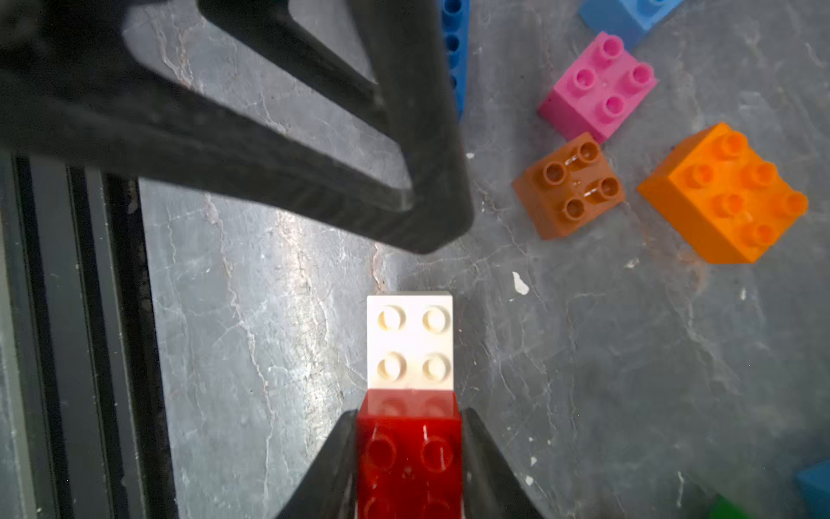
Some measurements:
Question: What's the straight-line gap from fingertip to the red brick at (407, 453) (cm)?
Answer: 1.0 centimeters.

